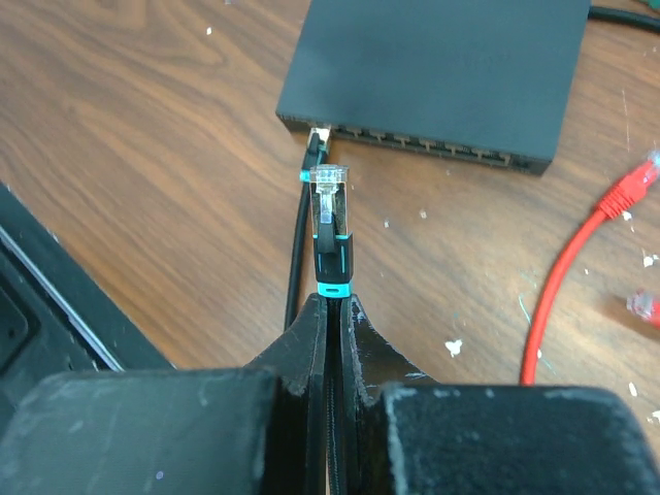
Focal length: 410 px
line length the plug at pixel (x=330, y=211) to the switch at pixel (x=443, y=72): 146 mm
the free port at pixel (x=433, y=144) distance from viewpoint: 224 mm
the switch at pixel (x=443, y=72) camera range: 224 mm
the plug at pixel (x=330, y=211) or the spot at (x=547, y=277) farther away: the spot at (x=547, y=277)
